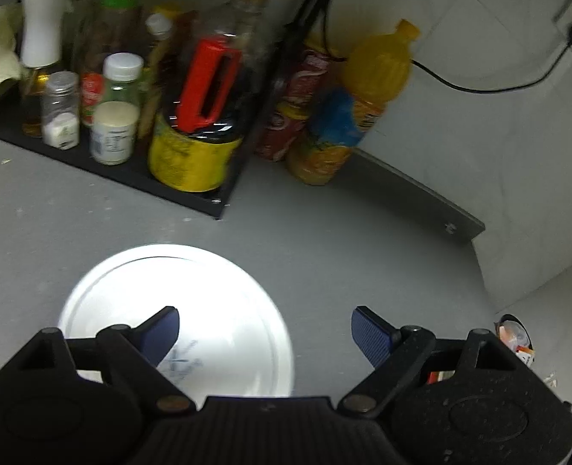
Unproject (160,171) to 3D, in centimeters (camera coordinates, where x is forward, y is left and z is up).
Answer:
(32.3, 13.7, 6.7)

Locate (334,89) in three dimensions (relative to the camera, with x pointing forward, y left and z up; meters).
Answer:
(0.380, -0.064, 0.185)

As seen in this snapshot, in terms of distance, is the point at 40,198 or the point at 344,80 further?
the point at 344,80

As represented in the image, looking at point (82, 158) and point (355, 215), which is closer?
point (82, 158)

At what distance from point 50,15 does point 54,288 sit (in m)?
0.28

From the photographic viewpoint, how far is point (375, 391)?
0.213ft

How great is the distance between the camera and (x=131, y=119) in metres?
0.31

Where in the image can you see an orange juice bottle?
(355, 100)

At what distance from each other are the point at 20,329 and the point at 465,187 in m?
0.73

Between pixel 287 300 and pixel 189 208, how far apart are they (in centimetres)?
15.6

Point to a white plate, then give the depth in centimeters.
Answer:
(185, 300), 28.5 centimeters

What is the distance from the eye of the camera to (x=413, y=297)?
455 millimetres

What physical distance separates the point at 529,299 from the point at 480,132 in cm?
80.4

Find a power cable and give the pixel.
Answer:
[483,91]

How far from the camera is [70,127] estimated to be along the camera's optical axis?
0.965 feet

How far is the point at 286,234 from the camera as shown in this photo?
40.8 cm

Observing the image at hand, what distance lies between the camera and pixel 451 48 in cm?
36.6

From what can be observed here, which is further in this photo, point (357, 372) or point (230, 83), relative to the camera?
point (357, 372)

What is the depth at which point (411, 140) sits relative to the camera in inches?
19.86

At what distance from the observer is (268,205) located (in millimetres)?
421

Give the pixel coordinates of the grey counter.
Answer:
[14, 241]
